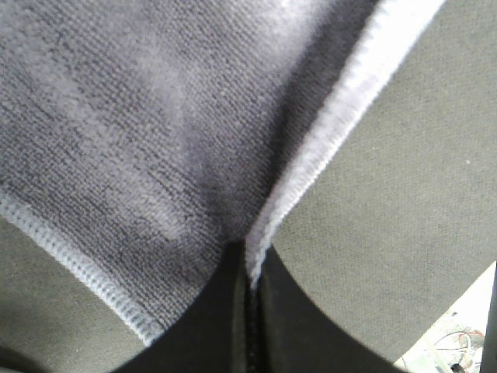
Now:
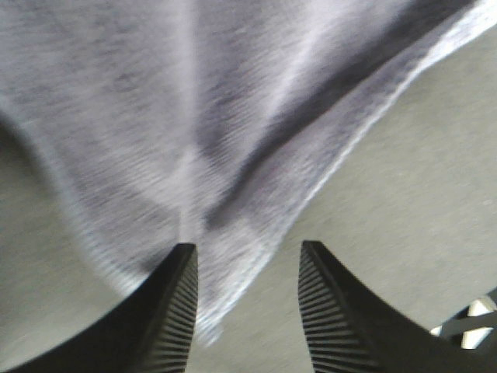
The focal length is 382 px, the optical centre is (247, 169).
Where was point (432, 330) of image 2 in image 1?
[460, 296]
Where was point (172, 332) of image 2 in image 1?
on the gripper
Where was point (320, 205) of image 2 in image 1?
[307, 190]
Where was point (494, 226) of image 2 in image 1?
[485, 183]
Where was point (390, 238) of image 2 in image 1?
[384, 211]
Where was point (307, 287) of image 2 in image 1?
on the gripper
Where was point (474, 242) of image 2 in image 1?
[470, 201]
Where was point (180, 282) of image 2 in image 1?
on the gripper
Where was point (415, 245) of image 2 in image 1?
[411, 213]
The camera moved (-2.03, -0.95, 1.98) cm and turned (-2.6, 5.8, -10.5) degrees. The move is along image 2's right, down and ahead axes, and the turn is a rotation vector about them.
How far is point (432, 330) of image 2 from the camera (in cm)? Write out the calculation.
Same point in image 1: (460, 296)
Lens distortion: small
With the camera's turn undone = (460, 296) rotated by (2.6, -5.8, 10.5) degrees = (386, 303)
Parallax in x = 386 - 432 = -46 px
Pixels from centre = 386 - 247 = 139 px
Depth = (focal length × move right - pixels from centre × move ahead) / parallax = (382 × (-2.03) - 139 × 1.98) / (-46) = (-775.46 - 275.22) / (-46) = -1050.68 / (-46) = 22.8 cm
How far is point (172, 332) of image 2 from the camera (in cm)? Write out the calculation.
Same point in image 1: it moves with the camera, so can't triangulate
Estimated depth ≈ 8.5 cm
